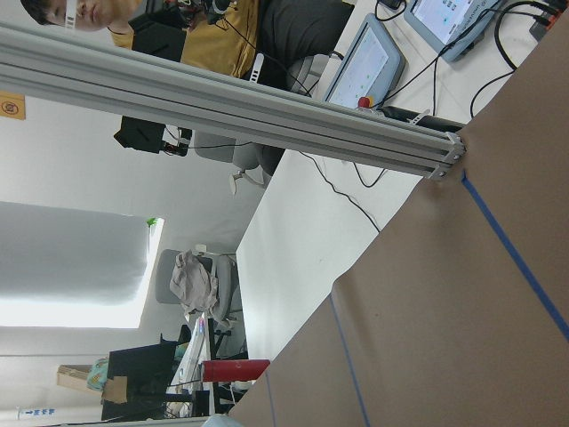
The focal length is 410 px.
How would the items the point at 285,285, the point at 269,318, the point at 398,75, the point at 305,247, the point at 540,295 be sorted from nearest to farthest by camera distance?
the point at 540,295 → the point at 398,75 → the point at 305,247 → the point at 285,285 → the point at 269,318

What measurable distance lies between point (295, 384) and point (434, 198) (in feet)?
1.91

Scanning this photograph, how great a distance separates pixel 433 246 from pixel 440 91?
338mm

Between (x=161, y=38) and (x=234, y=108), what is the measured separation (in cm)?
69.6

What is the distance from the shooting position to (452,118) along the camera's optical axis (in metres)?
0.74

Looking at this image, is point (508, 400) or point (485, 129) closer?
point (508, 400)

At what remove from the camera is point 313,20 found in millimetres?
1250

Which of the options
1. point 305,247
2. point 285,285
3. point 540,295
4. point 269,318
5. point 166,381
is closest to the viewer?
point 540,295

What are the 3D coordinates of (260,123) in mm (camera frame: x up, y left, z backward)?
(101, 28, -468)

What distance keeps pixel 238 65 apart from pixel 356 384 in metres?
1.18

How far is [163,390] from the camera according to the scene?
2152mm

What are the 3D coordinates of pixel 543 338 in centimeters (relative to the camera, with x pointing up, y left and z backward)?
(-13.6, -27.9, -44.2)

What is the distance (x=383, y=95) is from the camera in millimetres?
900

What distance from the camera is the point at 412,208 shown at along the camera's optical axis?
25.75 inches

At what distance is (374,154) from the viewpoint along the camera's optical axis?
0.54 metres

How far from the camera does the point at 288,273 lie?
1316 mm

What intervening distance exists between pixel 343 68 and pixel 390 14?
173 mm

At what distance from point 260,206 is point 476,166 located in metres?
1.14

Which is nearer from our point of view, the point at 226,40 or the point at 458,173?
the point at 458,173

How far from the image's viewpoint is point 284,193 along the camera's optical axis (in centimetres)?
142.2

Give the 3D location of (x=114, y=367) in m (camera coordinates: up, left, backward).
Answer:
(-0.746, 0.820, -1.967)

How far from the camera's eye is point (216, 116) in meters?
0.45

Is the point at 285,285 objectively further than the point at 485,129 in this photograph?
Yes
